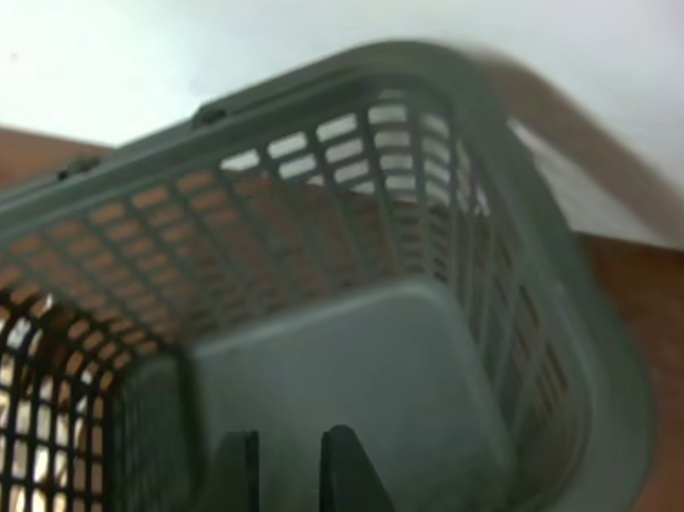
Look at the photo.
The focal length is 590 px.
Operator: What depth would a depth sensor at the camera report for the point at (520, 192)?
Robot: Roughly 30.9 centimetres.
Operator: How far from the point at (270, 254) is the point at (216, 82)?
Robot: Roughly 21.2 centimetres.
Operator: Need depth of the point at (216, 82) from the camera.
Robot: Roughly 60.2 centimetres.
